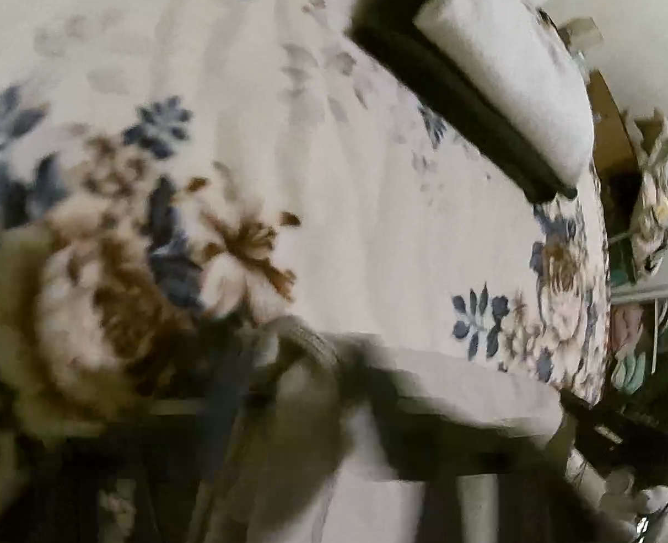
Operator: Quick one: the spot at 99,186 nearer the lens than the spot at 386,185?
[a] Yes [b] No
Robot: [a] Yes
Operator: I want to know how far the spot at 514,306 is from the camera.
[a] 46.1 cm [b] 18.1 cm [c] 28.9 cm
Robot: [c] 28.9 cm
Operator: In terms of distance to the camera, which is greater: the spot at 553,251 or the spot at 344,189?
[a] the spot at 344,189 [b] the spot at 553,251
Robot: [b] the spot at 553,251
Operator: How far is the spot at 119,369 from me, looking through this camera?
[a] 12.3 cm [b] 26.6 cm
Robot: [a] 12.3 cm
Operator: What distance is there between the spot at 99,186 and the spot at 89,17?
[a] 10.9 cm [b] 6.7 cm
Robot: [a] 10.9 cm
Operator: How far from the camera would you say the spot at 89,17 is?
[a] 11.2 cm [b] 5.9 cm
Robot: [a] 11.2 cm
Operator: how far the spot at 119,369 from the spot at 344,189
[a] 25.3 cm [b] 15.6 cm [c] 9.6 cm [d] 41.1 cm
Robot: [b] 15.6 cm
